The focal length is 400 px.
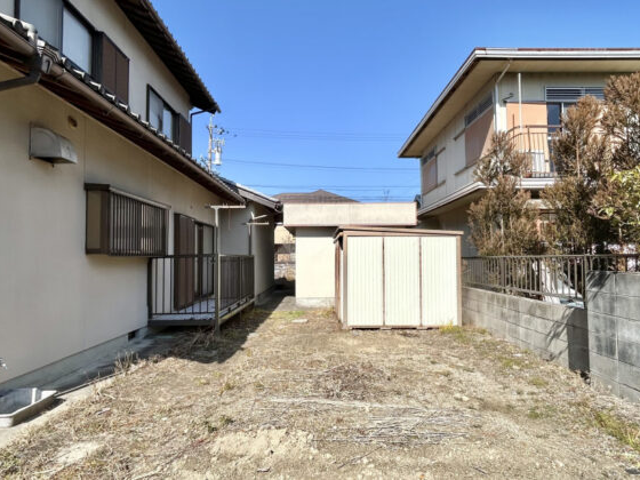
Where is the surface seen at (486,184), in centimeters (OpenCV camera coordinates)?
(324, -108, 777)

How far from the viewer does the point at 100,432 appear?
309 centimetres

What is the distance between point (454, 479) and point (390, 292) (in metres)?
5.11

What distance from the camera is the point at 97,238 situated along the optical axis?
4.88 m

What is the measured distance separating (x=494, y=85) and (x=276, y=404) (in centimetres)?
835

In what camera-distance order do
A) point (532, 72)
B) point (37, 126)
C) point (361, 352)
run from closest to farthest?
point (37, 126) < point (361, 352) < point (532, 72)

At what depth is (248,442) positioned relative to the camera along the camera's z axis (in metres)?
2.88

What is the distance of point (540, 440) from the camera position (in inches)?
115

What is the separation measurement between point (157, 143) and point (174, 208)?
8.25 ft

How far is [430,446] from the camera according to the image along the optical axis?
281 centimetres

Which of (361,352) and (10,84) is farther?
(361,352)

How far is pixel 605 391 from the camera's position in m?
3.78

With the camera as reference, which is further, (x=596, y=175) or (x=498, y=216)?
(x=498, y=216)

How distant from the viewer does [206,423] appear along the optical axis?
323 centimetres

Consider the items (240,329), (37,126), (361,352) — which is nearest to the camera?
(37,126)

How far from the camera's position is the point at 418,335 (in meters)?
6.93

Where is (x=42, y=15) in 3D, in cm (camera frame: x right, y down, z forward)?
(-336, -272, 486)

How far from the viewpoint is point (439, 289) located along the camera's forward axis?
747 centimetres

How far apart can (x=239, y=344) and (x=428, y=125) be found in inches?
362

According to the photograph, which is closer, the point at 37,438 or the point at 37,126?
the point at 37,438

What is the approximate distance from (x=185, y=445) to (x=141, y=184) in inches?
181

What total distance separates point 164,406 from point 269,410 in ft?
3.25

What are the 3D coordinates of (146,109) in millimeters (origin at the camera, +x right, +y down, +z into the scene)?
(-3261, -2462, 7534)
